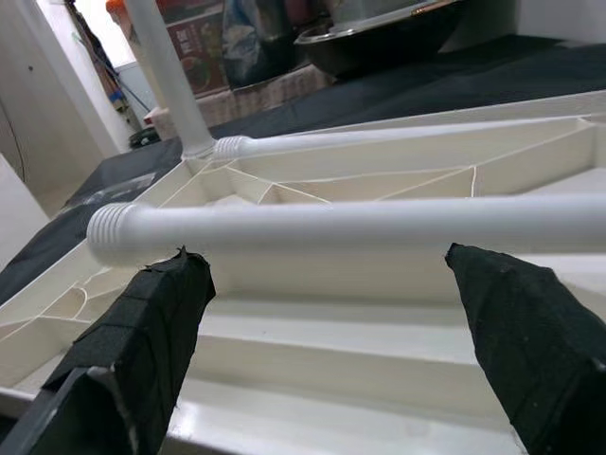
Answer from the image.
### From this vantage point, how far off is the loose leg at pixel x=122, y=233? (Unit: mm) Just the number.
256

